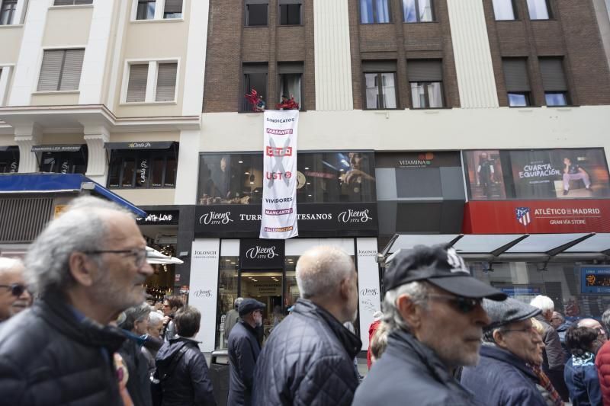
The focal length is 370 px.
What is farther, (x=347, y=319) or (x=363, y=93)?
(x=363, y=93)

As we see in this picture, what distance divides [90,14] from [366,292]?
15763mm

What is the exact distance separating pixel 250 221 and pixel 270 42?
7941mm

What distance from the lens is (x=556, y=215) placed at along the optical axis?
1366cm

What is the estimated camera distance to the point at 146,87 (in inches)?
615

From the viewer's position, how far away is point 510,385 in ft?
6.98

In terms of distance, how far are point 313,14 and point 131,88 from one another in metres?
8.37

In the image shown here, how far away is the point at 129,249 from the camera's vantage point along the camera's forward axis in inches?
62.5

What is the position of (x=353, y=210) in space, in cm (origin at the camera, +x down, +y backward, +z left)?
(29, -1404, -182)

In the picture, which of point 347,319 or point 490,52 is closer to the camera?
point 347,319

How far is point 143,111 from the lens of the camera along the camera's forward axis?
15.1m

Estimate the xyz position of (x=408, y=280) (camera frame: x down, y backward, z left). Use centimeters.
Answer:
(34, -162, -45)

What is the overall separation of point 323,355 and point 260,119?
1398 cm

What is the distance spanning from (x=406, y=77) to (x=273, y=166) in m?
6.78

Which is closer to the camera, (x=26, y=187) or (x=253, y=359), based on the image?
(x=253, y=359)

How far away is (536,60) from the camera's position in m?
15.5

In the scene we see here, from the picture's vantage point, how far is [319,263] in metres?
2.53

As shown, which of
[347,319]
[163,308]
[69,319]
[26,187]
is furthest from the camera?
[163,308]

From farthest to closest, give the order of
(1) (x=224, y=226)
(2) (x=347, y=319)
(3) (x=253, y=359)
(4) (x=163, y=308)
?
1. (1) (x=224, y=226)
2. (4) (x=163, y=308)
3. (3) (x=253, y=359)
4. (2) (x=347, y=319)

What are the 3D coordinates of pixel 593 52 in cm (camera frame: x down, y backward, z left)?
(-624, -1541, -1193)

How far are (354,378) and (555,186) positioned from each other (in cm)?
1522

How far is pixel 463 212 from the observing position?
14312mm

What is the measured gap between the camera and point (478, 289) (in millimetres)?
1528
